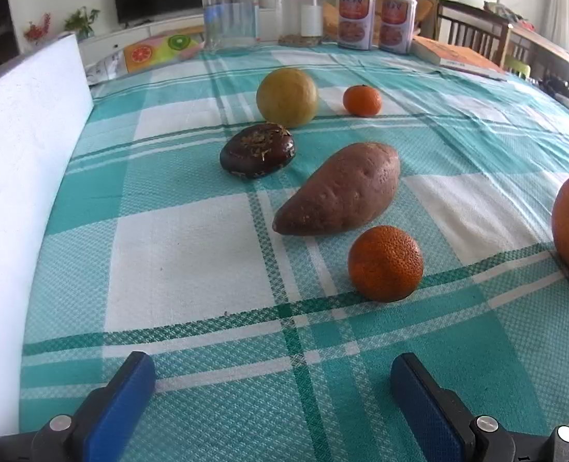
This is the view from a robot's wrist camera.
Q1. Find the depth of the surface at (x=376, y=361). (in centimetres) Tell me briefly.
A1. It's about 11.3 cm away.

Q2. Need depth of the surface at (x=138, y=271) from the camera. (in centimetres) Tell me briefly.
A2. Roughly 14.1 cm.

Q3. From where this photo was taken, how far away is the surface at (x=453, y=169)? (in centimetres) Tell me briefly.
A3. It's roughly 21.7 cm from the lens.

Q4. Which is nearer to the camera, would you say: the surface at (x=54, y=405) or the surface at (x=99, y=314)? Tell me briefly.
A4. The surface at (x=54, y=405) sits closer.

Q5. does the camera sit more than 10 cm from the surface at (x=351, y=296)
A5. Yes.

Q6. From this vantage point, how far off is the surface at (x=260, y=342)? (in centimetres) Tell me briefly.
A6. I'd estimate 11.9 cm.

